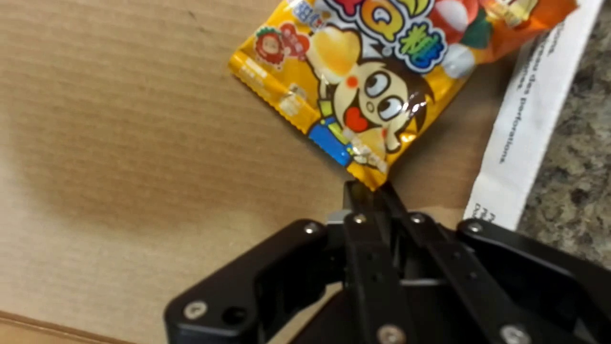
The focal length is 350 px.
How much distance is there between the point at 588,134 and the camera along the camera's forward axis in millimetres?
166

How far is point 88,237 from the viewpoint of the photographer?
7.79 inches

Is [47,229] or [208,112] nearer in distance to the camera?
[208,112]

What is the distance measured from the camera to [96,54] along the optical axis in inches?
6.87

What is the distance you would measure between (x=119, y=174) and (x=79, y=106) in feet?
0.130

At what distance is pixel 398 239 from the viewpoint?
0.136 metres

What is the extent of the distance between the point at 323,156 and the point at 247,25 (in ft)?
0.239

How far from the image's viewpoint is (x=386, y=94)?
0.501 feet

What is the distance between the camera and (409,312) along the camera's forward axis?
0.076 m

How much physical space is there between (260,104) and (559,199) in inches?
6.14

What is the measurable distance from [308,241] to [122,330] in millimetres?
165

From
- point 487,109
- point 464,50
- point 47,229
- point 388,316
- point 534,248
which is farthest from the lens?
point 47,229

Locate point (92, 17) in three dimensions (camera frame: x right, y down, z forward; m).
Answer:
(-0.105, -0.076, 0.171)

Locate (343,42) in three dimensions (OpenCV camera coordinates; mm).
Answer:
(15, -56, 151)

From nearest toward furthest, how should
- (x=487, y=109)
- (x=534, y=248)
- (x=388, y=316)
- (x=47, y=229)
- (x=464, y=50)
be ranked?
(x=388, y=316) → (x=534, y=248) → (x=464, y=50) → (x=487, y=109) → (x=47, y=229)

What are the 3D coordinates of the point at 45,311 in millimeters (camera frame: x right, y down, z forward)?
(-158, 84, 211)

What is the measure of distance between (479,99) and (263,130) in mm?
105

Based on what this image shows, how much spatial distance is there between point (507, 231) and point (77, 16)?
0.211m

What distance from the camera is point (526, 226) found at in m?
0.179

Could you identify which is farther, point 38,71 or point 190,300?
point 38,71

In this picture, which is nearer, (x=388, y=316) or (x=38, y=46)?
(x=388, y=316)

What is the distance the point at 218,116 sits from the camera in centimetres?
17.7

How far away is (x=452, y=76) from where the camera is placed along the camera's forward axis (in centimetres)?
14.8
